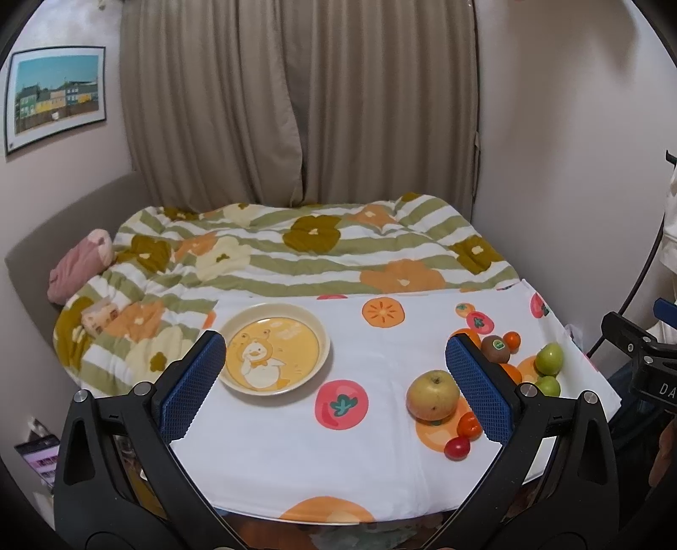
(1) Depth to the spot at pixel (207, 68), please. I need it in centimeters.
Solution: 100.9 cm
(2) Which is the more faraway one, the spot at pixel (243, 454) or the spot at pixel (138, 181)?
Solution: the spot at pixel (138, 181)
(3) What distance separates the spot at pixel (191, 259) from the camera (centimeters)?
Solution: 100.3 cm
